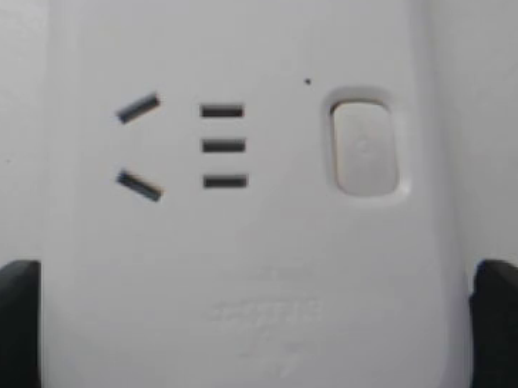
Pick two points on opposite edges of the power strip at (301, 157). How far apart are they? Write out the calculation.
True span ≈ 6.9 cm
Edge pixels: (50, 157), (443, 157)
Span in the image = 443 - 50 = 393 px
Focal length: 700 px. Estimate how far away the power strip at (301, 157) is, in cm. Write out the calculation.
Distance from the camera = focal length × true span / span in the image = 700 × 6.9 / 393 = 12.3 cm
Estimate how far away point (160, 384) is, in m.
0.11
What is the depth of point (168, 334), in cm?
10.9
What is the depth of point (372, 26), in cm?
13.3
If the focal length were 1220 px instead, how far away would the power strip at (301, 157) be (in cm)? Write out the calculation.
Distance from the camera = focal length × true span / span in the image = 1220 × 6.9 / 393 = 21.4 cm
